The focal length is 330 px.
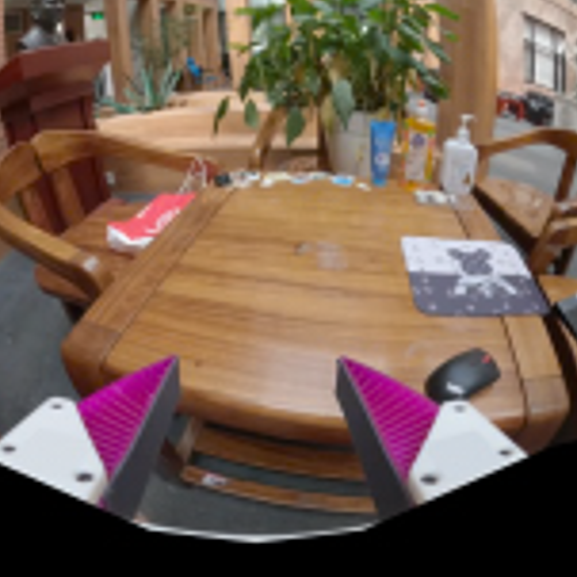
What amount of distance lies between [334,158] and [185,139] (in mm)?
1203

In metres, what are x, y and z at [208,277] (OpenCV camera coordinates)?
(-0.124, -0.016, 0.511)

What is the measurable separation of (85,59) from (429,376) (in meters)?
1.839

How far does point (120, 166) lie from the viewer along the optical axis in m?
2.136

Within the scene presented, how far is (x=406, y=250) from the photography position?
1.835 ft

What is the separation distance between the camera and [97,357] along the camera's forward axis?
0.376 metres

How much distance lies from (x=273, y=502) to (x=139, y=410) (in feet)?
2.263

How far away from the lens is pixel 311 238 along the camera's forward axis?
1.952ft

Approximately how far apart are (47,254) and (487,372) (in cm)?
78.1

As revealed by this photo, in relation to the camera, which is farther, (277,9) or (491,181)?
(491,181)

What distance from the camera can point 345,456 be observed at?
74.7 centimetres

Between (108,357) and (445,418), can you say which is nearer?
(445,418)

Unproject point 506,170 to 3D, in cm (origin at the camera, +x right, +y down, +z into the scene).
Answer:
(208.5, -100.1, 249.0)

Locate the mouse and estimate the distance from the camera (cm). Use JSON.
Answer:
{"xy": [464, 376], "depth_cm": 32.3}

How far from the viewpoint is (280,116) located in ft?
4.330

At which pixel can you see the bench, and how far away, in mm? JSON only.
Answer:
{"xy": [269, 292], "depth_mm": 482}

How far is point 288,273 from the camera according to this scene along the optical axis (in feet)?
1.700

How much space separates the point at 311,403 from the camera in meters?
0.342

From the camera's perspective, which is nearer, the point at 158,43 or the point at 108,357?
the point at 108,357
